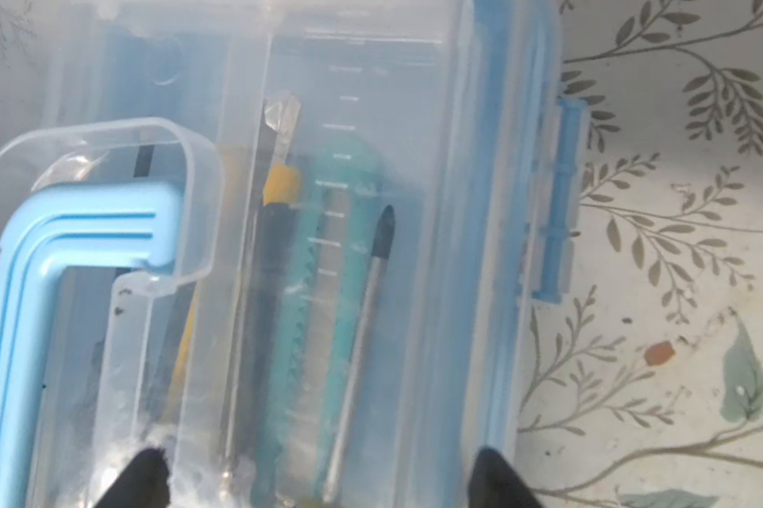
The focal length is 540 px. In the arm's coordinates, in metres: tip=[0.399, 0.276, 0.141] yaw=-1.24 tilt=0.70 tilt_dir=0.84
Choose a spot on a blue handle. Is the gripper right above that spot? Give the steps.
Blue handle: pixel (83, 225)
Spot straight below the gripper: (434, 352)
Offset right in the picture: about -0.058 m
Offset up in the picture: about 0.043 m
Picture right, in the arm's axes = (cos(yaw), sin(yaw)) = (cos(-1.24), sin(-1.24)) = (0.325, -0.946)
Picture up, in the arm's axes = (-sin(yaw), cos(yaw)) = (0.946, 0.325)
Move = offset right * picture right + offset up * picture up = -0.058 * (0.325, -0.946) + 0.043 * (0.946, 0.325) = (0.022, 0.069) m
Target = tip + move = (0.399, 0.276) + (0.022, 0.069) = (0.421, 0.345) m
Length of the move = sqrt(0.022^2 + 0.069^2) = 0.072 m
Lined up (within 0.02 m)? 0.072 >= 0.02, so no
